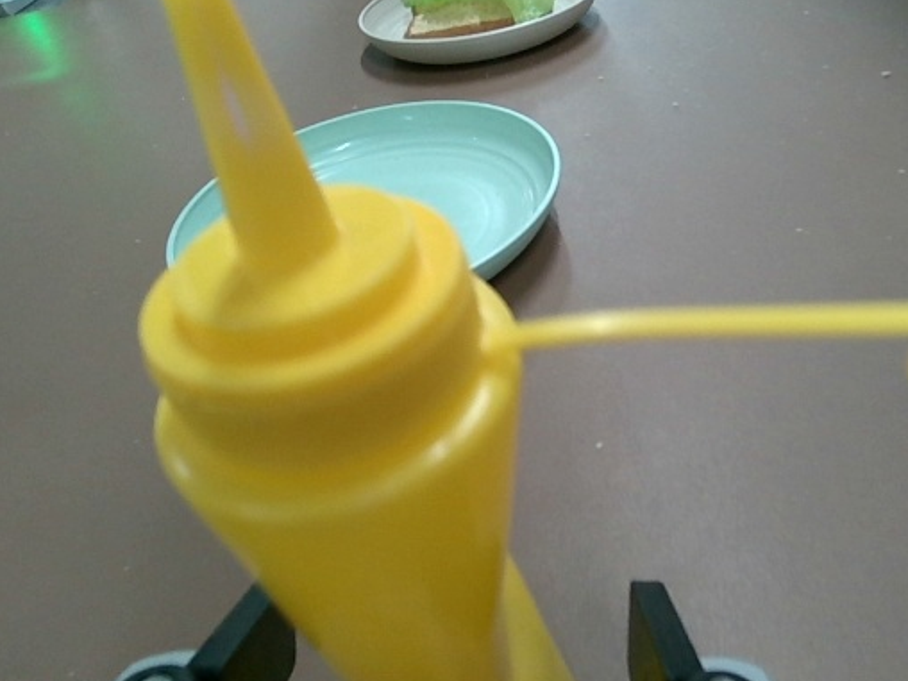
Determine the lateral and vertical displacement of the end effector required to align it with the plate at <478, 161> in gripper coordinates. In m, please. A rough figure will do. You'd move 0.01 m left and 0.14 m up.
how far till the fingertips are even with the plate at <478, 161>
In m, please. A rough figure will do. It's 0.24 m.
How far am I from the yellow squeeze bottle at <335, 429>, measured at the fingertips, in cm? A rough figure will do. About 11 cm.
